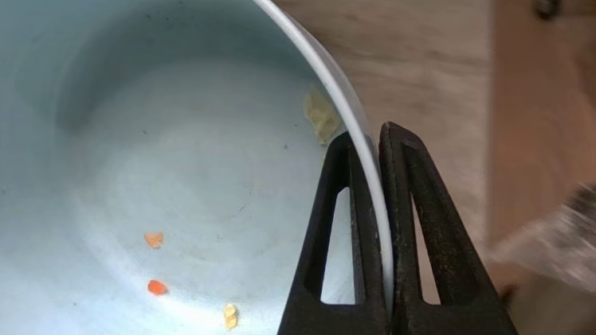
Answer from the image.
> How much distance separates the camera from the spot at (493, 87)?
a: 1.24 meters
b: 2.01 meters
a
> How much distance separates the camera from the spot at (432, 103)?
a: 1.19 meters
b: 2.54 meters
a
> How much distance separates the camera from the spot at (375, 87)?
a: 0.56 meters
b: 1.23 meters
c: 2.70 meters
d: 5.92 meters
b
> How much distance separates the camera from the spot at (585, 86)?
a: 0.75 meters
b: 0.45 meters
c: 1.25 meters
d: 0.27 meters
c
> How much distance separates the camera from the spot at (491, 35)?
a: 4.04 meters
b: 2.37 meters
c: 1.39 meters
c
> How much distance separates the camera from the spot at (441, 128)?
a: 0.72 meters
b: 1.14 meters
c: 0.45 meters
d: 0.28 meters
b
